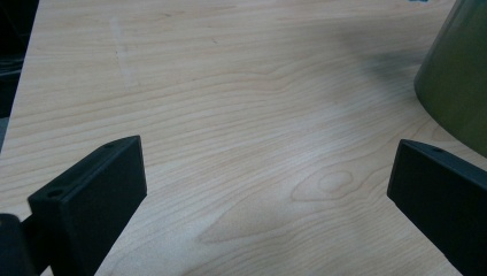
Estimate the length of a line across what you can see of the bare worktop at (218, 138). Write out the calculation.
True size ≈ 31.9 cm
Edge pixels: (6, 138), (454, 138)
Apparent size = 454 - 6 = 448 px
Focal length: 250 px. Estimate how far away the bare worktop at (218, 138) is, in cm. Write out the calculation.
Depth = focal length * true size / apparent size = 250 * 31.9 / 448 = 17.8 cm
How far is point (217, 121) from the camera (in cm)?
18.6
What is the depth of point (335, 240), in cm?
13.1
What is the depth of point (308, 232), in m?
0.133
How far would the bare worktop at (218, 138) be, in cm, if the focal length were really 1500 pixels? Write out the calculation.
Depth = focal length * true size / apparent size = 1500 * 31.9 / 448 = 106.8 cm
